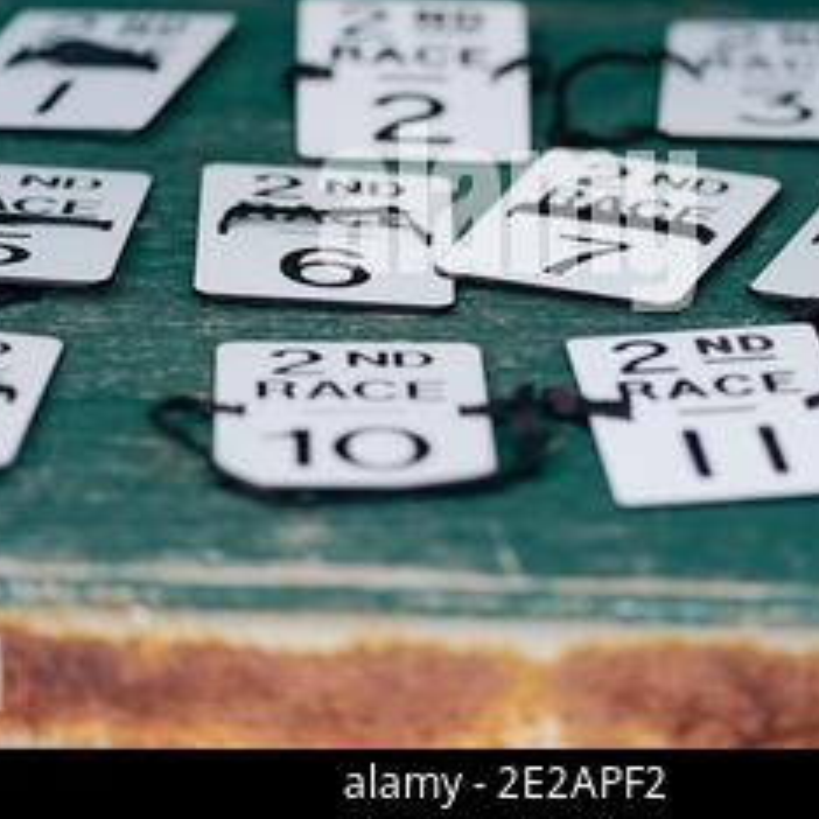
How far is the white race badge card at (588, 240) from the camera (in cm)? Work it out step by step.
Edge pixels: (437, 265), (781, 187)
Actual size ≈ 24.2 cm
Size in the image = √((781 - 437)² + (265 - 187)²) = 353 px
Focal length ≈ 2820 px
Distance from the camera = focal length · actual size / size in the image = 2820 · 24.2 / 353 = 193.3 cm
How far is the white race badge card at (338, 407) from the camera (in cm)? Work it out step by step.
Edge pixels: (211, 426), (494, 426)
Actual size ≈ 16.8 cm
Size in the image = 494 - 211 = 283 px
Distance from the camera = focal length · actual size / size in the image = 2820 · 16.8 / 283 = 167.4 cm
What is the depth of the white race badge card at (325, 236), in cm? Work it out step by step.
Edge pixels: (195, 230), (451, 244)
Actual size ≈ 17.5 cm
Size in the image = √((451 - 195)² + (244 - 230)²) = 256 px
Distance from the camera = focal length · actual size / size in the image = 2820 · 17.5 / 256 = 192.8 cm
